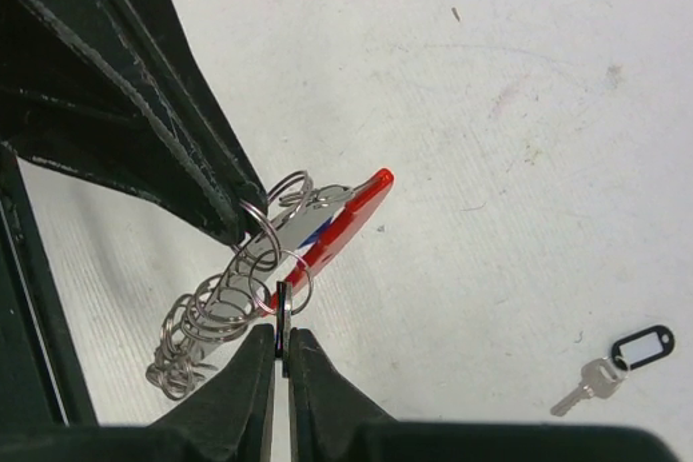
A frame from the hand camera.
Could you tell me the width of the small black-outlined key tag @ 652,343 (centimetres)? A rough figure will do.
2 centimetres.
